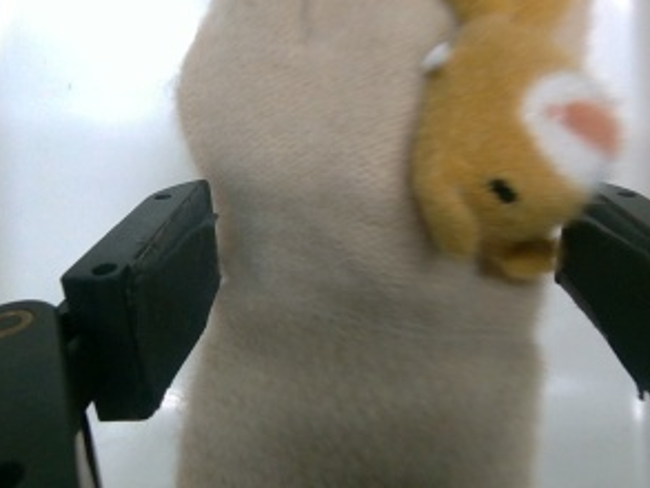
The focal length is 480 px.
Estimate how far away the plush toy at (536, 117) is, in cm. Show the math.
True size: about 3.6 cm
Edges: (422, 117), (613, 117)
Size in pixels = 613 - 422 = 191 px
Distance from the camera = focal length * true size / size in pixels = 480 * 3.6 / 191 = 9.0 cm
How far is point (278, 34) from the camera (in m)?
0.108
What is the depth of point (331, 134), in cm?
10.0
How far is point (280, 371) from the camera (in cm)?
10.3
